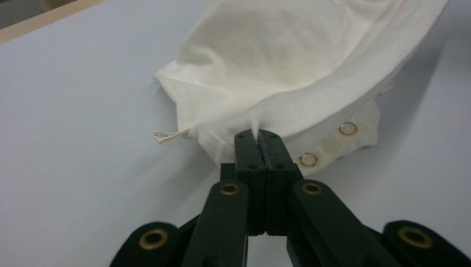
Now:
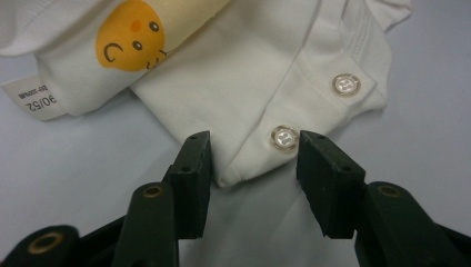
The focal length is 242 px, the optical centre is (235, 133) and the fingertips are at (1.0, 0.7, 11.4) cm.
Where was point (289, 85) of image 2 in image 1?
[310, 128]
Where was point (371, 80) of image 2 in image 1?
[365, 127]
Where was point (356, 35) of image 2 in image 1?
[363, 102]
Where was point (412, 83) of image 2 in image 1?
[396, 131]
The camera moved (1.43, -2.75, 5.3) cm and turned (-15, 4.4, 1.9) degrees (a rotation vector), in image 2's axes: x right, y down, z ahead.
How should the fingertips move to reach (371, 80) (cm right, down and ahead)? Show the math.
Same point in image 1: (365, 127)
Lens distortion: small
Without the rotation = (365, 127) rotated by (15, -4.4, -1.9) degrees = (346, 59)
Shift in x = 346 - 371 = -25 px
Pixels from centre = 346 - 235 = 111 px
Depth = (focal length · move right - pixels from centre · move ahead) / shift = (242 · 1.43 - 111 · 5.3) / (-25) = (346.06 - 588.3) / (-25) = -242.24 / (-25) = 9.7 cm
Right of the camera = (x - centre x) · depth / focal length = (371 - 235) · 9.7 / 242 = 5.5 cm
Down from the camera = (y - centre y) · depth / focal length = (80 - 133) · 9.7 / 242 = -2.1 cm
Offset = (right, down, depth) - fingertips = (5.5, -2.1, 9.7) - (1.0, 0.7, 11.4) = (4.5, -2.8, -1.7) cm
Would closing now pinch that exact spot? no
